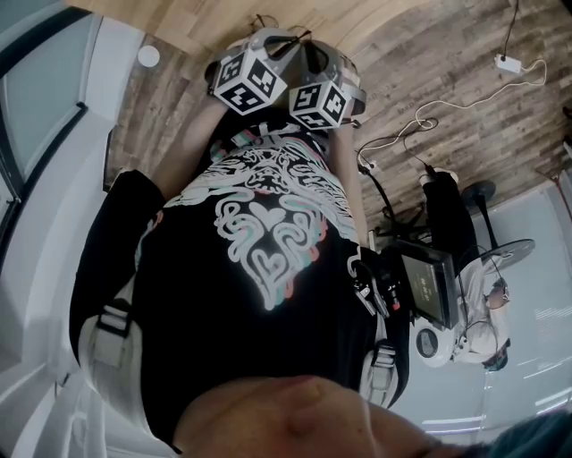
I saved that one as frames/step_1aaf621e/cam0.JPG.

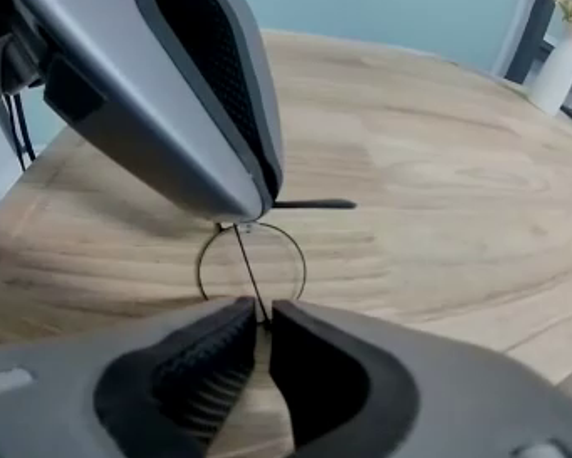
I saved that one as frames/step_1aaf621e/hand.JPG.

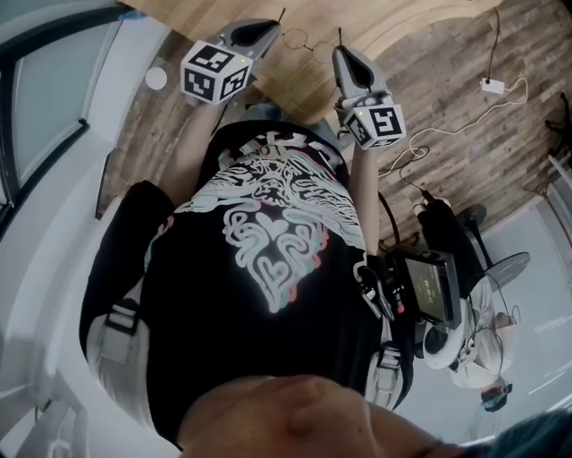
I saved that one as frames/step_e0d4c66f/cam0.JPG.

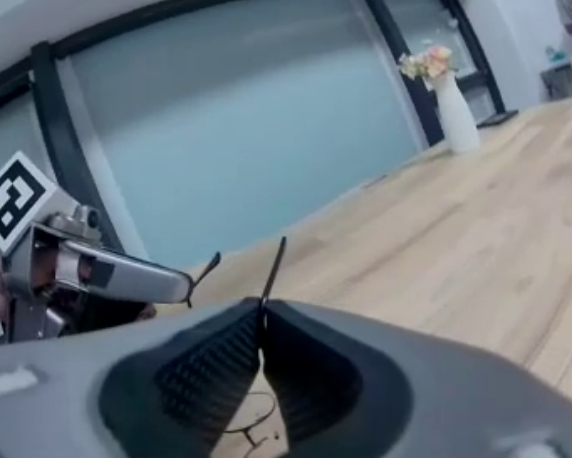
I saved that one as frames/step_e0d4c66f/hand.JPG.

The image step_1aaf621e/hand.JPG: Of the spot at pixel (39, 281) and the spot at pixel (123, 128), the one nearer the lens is the spot at pixel (123, 128).
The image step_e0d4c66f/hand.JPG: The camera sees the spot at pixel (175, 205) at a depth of 1118 millimetres.
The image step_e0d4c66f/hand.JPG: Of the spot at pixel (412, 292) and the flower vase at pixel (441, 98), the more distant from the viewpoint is the flower vase at pixel (441, 98).
